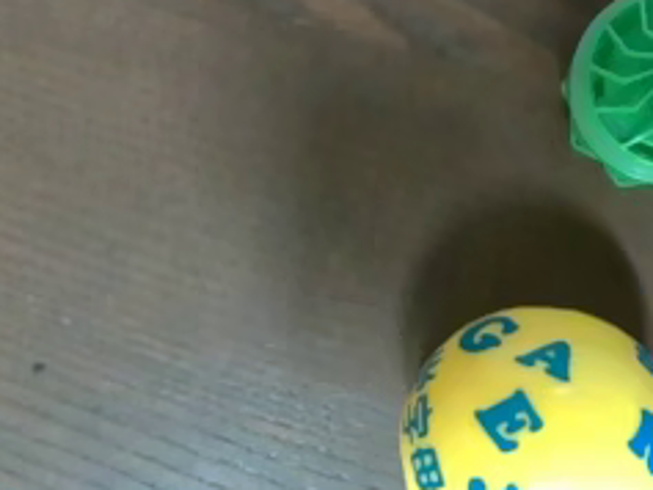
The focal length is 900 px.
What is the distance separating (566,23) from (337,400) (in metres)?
0.126

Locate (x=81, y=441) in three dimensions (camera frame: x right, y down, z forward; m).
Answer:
(-0.067, 0.054, 0.249)

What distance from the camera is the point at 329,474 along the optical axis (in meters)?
0.244

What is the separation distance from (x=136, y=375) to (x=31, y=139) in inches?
2.89

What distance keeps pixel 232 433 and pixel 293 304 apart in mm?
39

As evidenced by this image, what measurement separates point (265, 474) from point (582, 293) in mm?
101

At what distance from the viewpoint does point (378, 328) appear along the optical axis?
248 mm

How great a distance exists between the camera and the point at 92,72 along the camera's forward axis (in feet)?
0.854

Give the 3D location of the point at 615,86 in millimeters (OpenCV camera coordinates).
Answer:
(74, -41, 226)

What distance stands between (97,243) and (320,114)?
7.2cm

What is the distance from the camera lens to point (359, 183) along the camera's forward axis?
0.829ft

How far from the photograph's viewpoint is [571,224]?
24.8cm

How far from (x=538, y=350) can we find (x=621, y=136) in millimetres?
69

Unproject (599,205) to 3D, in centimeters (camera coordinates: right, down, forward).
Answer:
(7.7, -1.1, 24.8)

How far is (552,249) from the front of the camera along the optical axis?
248 mm

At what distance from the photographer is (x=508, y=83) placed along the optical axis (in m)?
0.253

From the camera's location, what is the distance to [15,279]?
0.836ft

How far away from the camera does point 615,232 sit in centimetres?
24.7
